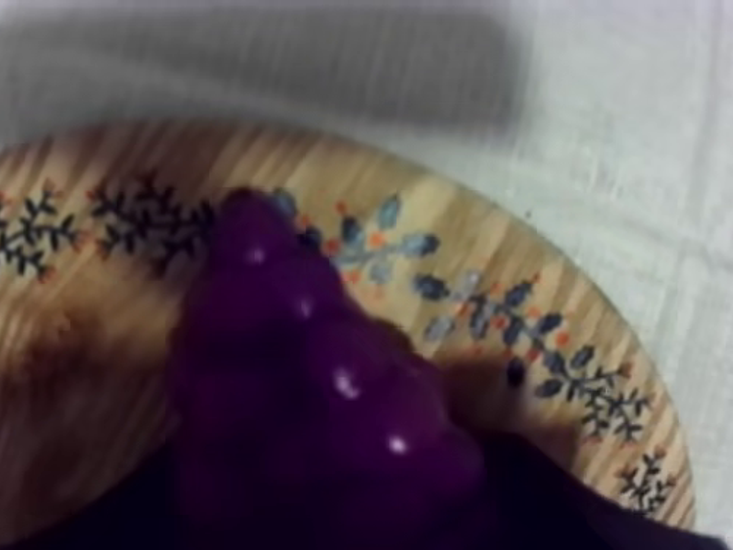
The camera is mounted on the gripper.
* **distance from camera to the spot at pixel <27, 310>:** 12.2 cm
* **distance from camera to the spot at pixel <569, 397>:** 14.1 cm
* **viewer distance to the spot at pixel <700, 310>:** 16.1 cm
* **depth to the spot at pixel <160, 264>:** 12.5 cm
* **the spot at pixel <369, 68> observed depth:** 14.0 cm
